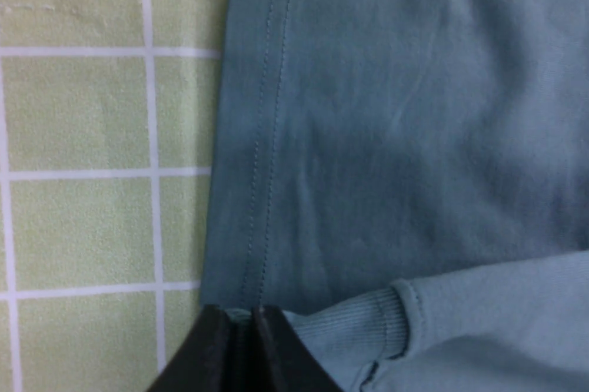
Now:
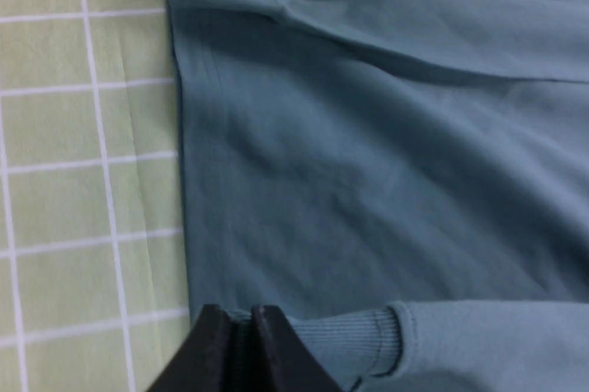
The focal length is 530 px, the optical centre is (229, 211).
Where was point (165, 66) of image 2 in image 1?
out of view
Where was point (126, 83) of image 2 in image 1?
out of view
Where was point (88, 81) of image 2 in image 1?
out of view
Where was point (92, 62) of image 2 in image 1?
out of view
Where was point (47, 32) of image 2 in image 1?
out of view
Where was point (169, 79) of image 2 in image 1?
out of view
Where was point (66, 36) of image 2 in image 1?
out of view
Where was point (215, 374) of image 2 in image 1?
on the gripper
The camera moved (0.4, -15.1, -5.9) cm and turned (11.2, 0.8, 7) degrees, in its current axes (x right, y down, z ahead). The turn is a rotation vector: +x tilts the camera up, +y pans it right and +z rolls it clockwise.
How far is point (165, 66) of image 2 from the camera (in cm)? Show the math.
Same point in image 1: out of view, so can't triangulate
Depth by eye: about 28.3 cm
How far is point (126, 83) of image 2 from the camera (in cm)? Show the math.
Same point in image 1: out of view, so can't triangulate
Depth by eye: about 27.7 cm
